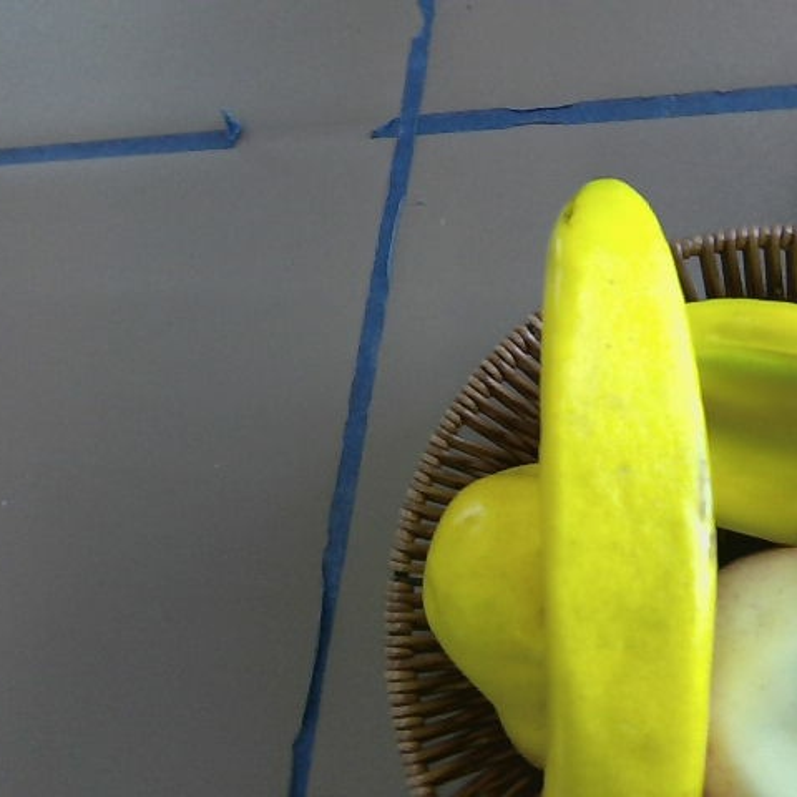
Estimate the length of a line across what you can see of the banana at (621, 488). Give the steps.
Physical size ≈ 3.6 cm
Endpoints: (542, 489), (709, 487)
Size in pixels = √((709 - 542)² + (489 - 487)²) = 167 px
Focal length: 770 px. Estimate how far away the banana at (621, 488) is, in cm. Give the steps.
Distance from the camera = focal length · physical size / size in pixels = 770 · 3.6 / 167 = 16.6 cm
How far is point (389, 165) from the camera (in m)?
0.338
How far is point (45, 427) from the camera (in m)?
0.362
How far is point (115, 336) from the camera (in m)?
0.362
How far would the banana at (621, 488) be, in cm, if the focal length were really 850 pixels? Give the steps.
Distance from the camera = focal length · physical size / size in pixels = 850 · 3.6 / 167 = 18.3 cm
